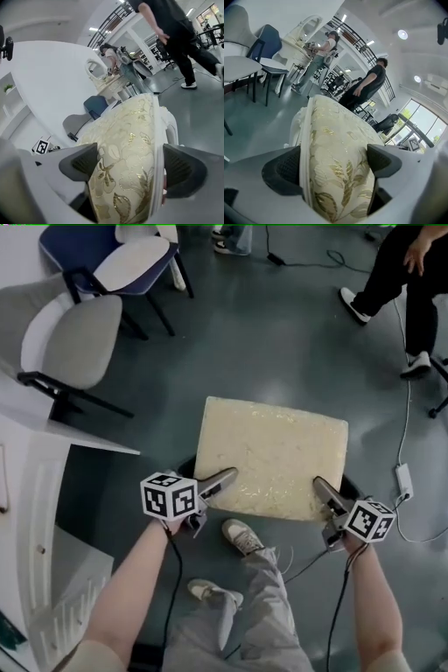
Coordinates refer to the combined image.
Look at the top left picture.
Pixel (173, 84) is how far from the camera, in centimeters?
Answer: I'd estimate 114 cm.
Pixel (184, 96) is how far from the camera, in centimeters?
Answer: I'd estimate 73 cm.
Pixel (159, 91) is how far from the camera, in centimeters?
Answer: I'd estimate 137 cm.
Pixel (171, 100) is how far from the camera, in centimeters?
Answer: I'd estimate 90 cm.
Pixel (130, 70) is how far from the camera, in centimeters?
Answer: I'd estimate 122 cm.
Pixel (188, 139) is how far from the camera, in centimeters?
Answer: I'd estimate 41 cm.
